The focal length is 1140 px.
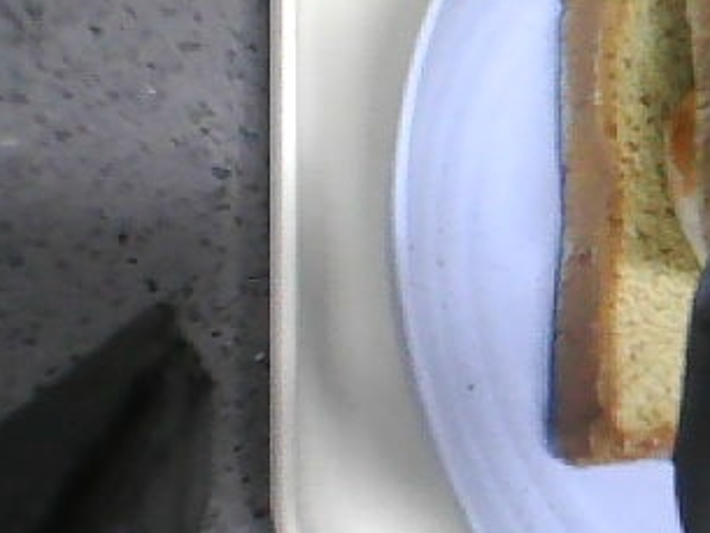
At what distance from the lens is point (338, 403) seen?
22.8 centimetres

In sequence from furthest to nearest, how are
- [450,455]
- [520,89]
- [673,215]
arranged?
[520,89] → [673,215] → [450,455]

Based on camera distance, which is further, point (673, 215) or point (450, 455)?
point (673, 215)

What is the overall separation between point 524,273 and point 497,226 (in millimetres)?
12

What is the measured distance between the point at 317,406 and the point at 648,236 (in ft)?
0.242

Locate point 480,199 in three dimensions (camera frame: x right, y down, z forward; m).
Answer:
(0.027, -0.015, 0.248)

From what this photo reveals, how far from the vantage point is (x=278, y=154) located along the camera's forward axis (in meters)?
0.219

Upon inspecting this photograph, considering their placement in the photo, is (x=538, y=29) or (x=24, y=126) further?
(x=538, y=29)

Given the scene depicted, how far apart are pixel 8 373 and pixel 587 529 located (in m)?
0.117

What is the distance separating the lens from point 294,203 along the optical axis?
218 mm

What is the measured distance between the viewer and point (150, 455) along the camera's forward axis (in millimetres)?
100

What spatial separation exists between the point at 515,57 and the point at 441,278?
0.057 m

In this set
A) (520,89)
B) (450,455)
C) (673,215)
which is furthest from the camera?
(520,89)

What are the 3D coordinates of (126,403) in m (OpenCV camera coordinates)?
(-0.018, 0.011, 0.097)

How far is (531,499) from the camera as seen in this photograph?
0.753 feet

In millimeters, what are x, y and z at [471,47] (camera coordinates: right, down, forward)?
(25, -48, 247)

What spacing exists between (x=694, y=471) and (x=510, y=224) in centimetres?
13.9

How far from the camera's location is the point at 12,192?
8.21 inches

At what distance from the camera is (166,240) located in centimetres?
21.9

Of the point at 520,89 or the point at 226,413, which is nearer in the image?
the point at 226,413

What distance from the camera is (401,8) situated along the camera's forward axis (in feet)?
0.814

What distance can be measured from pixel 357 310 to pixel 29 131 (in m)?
0.071

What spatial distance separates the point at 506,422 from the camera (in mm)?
231
